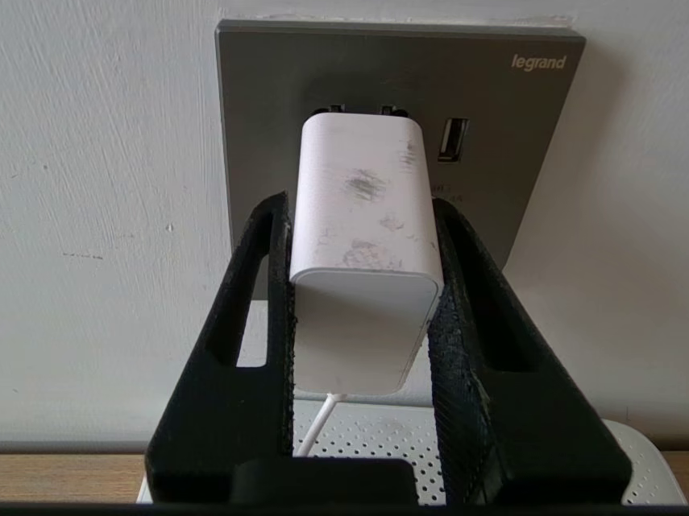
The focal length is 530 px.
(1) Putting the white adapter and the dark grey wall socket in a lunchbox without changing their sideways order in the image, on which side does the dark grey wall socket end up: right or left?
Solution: right
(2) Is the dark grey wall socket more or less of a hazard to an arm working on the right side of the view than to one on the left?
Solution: more
